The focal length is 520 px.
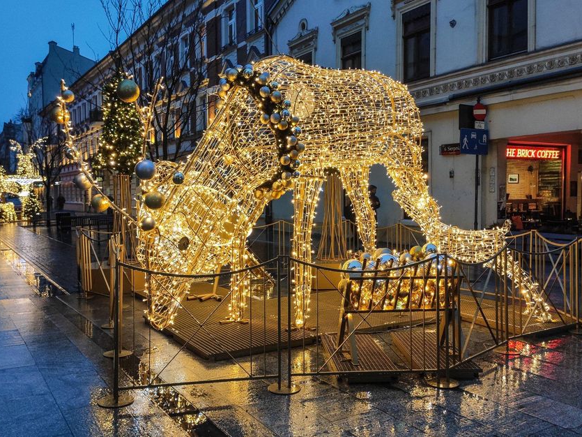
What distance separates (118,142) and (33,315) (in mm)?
4717

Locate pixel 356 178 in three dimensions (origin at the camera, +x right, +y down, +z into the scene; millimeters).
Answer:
(898, -550, 7215)

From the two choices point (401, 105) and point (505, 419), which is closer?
point (505, 419)

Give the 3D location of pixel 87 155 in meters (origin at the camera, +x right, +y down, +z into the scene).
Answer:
(-14.87, -4.61, 38.10)

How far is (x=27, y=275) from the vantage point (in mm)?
11033

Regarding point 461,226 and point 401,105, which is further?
point 461,226

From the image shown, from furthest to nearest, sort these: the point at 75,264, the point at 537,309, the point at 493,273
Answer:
the point at 75,264
the point at 493,273
the point at 537,309

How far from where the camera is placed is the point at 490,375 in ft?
15.9

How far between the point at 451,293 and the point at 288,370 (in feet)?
5.93

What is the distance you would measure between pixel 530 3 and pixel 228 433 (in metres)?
11.6

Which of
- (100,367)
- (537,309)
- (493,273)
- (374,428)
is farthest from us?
(493,273)

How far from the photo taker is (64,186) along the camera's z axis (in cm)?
5188

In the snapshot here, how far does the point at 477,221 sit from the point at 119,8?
10.8 meters

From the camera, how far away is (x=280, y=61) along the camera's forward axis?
620 cm

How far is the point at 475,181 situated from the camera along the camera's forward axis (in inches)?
468

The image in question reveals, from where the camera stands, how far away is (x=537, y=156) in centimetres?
1395

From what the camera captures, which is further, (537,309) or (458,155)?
(458,155)

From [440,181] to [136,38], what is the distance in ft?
43.6

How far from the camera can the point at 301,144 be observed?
552cm

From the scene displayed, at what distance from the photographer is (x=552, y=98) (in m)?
11.4

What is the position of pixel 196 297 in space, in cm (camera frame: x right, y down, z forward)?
(-143, 118, 787)

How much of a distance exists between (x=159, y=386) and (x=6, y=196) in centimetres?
4571

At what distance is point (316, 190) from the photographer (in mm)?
6295
